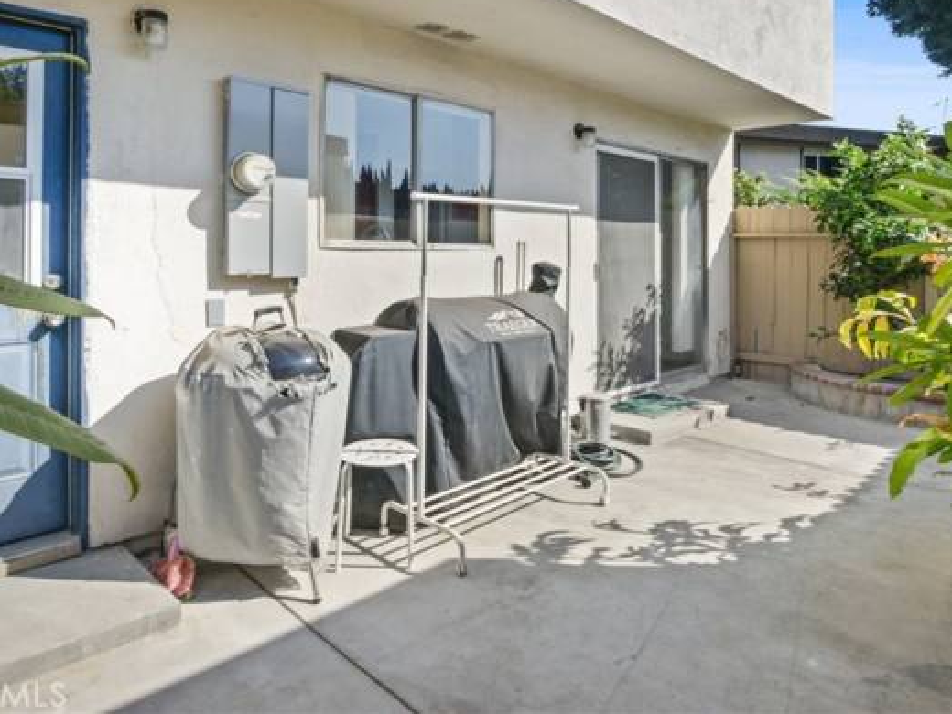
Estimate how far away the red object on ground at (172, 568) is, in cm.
311.3
